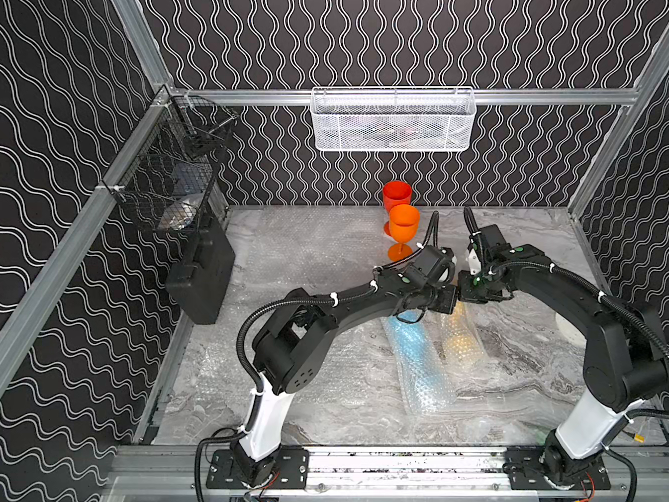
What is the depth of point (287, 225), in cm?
118.2
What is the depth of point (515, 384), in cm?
87.1
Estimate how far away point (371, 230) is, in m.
1.160
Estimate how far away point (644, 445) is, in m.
0.796
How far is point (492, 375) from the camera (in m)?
0.891
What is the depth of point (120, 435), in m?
0.797
